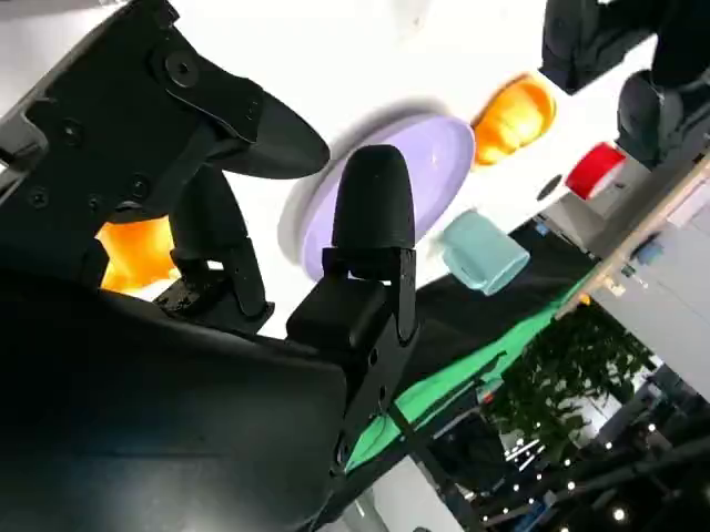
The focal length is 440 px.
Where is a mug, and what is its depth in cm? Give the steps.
Location: (482, 255)
Edge pixels: (458, 279), (499, 230)
Size in the image = sqrt((499 - 458)^2 + (279 - 230)^2) = 64 px
True size: about 8.9 cm
Distance from the camera = focal length * true size / size in the image = 440 * 8.9 / 64 = 61.2 cm
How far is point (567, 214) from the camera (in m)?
2.584
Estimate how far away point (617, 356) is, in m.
3.387
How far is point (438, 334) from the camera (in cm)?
91.2
